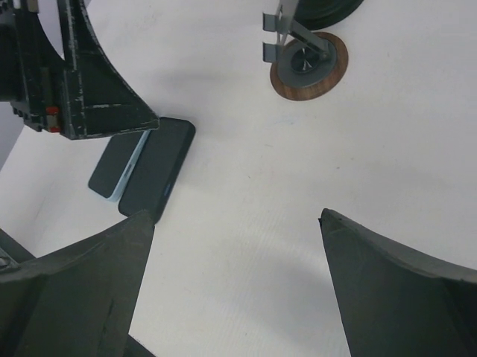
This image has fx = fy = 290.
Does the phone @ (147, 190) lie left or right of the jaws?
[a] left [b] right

[a]

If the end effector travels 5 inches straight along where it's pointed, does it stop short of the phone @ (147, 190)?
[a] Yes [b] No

[a]

